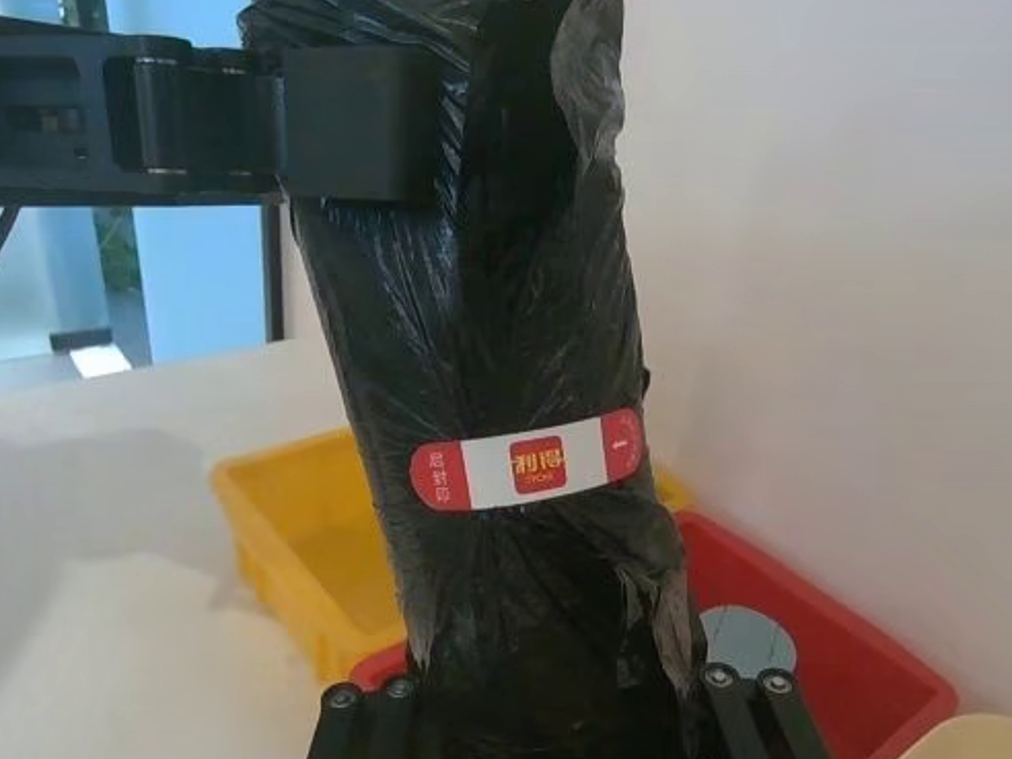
- How far is the red-and-white label at (492, 472) from me, looking through this camera in cm?
- I'd estimate 11.7 centimeters.
- Along whichever side is longest, how long is the red-and-white label at (492, 472) in cm?
- Around 3.5 centimeters long.
